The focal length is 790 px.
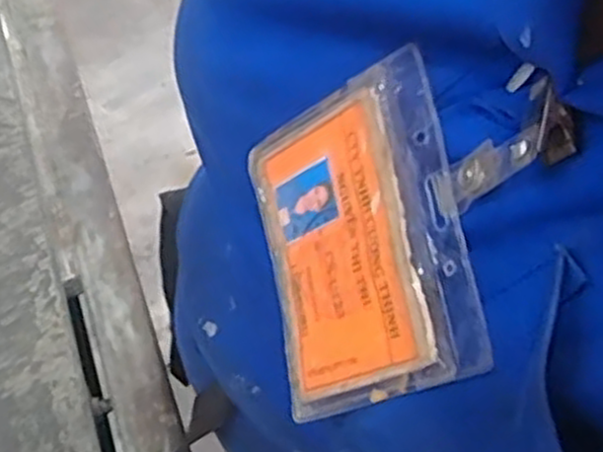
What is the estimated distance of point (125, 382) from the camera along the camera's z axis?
2.047ft

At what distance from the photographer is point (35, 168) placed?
28.80 inches

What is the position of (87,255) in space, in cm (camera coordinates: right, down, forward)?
(-18.8, 2.6, 69.1)

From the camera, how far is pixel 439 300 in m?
0.228

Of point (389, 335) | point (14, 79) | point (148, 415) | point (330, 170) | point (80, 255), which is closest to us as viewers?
point (389, 335)

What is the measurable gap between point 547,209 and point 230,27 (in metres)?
0.140

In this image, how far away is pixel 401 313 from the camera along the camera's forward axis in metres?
0.239

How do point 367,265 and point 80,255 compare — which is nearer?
point 367,265

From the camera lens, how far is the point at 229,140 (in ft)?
0.994

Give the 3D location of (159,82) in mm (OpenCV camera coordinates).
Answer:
(-307, -310, 1698)

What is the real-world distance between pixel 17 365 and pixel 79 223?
146 millimetres

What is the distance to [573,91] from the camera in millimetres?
199

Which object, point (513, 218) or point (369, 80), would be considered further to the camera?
point (369, 80)

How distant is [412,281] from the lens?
23.7 centimetres

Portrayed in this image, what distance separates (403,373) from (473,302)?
0.033 metres

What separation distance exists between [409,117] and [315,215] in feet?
0.165

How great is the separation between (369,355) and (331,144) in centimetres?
7.2

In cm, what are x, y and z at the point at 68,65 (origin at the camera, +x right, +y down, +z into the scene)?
(-24.3, -16.7, 81.8)

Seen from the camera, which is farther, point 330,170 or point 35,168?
point 35,168

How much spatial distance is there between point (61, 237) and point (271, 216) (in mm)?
462

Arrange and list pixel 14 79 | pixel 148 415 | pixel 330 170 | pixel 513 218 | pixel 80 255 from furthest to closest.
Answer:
pixel 14 79 > pixel 80 255 > pixel 148 415 > pixel 330 170 > pixel 513 218

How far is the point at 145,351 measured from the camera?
0.639 metres

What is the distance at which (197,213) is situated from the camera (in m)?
0.422
